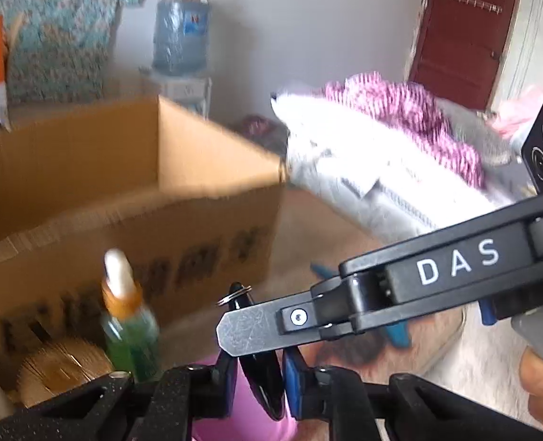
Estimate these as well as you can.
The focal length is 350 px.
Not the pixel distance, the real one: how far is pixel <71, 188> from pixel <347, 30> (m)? 2.401
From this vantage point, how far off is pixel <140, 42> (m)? 1.523
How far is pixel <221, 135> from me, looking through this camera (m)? 0.301
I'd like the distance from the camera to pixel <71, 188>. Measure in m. 0.358
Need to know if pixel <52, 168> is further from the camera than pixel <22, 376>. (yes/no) yes
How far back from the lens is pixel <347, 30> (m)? 2.221
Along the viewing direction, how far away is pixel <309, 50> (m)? 2.133
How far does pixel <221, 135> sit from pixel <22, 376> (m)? 0.240
